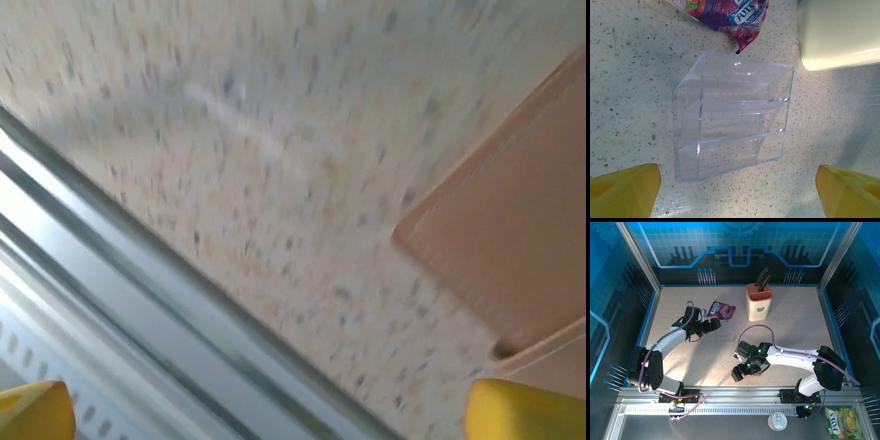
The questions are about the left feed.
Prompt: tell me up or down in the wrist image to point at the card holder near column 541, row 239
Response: up

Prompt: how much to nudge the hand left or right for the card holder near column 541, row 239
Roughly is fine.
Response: right: 70 millimetres

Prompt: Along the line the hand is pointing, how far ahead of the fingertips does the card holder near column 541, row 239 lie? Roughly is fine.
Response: 36 millimetres

